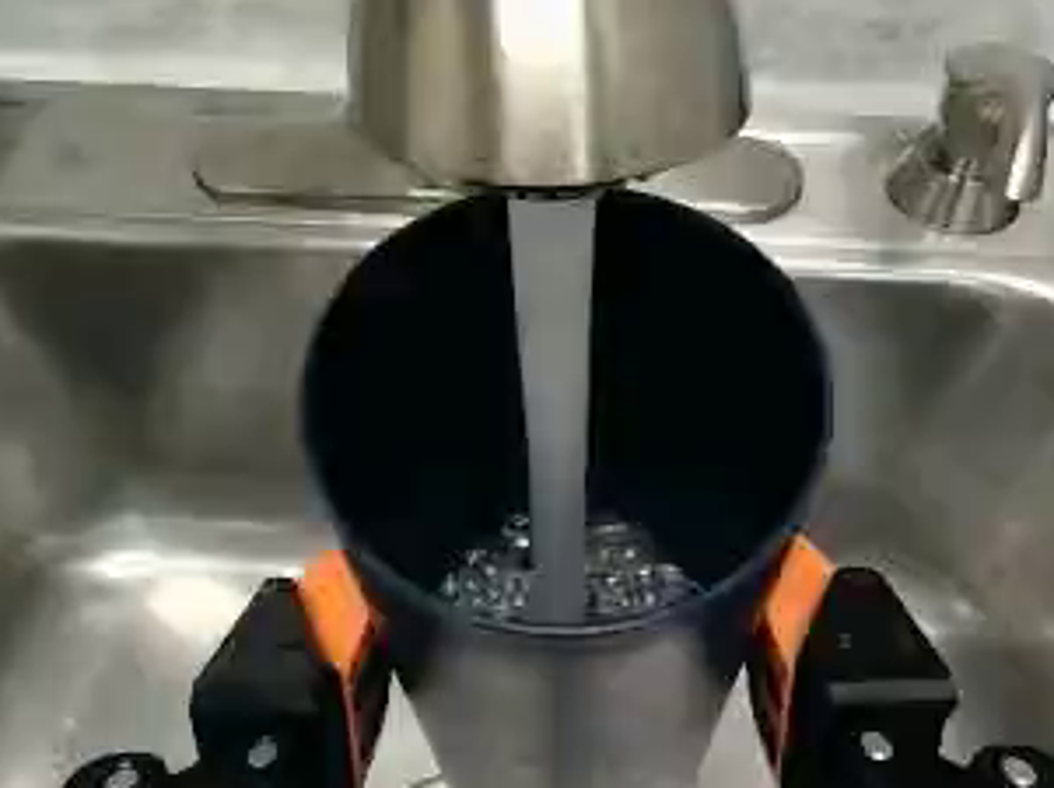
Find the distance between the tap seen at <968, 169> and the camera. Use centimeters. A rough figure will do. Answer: 32
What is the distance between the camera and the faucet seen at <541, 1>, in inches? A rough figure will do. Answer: 4
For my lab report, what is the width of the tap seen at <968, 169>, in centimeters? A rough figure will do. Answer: 4
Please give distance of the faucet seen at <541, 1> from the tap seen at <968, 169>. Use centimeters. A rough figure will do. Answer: 28
